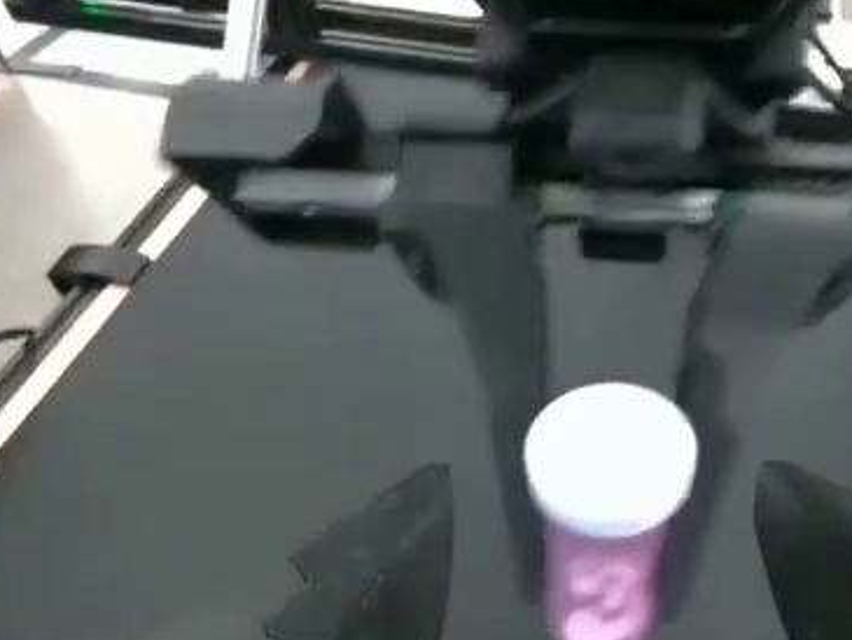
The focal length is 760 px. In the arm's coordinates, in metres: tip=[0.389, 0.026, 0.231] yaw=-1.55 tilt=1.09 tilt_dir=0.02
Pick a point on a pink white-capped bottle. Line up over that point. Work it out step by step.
Pink white-capped bottle: at (612, 442)
Where the gripper would land: (597, 539)
Error right in the picture ~ 0.003 m
Error up in the picture ~ 0.016 m
Picture right, in the arm's axes = (cos(yaw), sin(yaw)) = (cos(-1.55), sin(-1.55)) = (0.021, -1.000)
Picture up, in the arm's axes = (-sin(yaw), cos(yaw)) = (1.000, 0.021)
Move = error right * picture right + error up * picture up = 0.003 * (0.021, -1.000) + 0.016 * (1.000, 0.021) = (0.016, -0.003) m
Goal = tip + move = (0.389, 0.026) + (0.016, -0.003) = (0.405, 0.023) m
Distance to move = sqrt(0.016**2 + (-0.003)**2) = 0.016 m
Lined up already (within 0.02 m)? 0.016 < 0.02, so yes
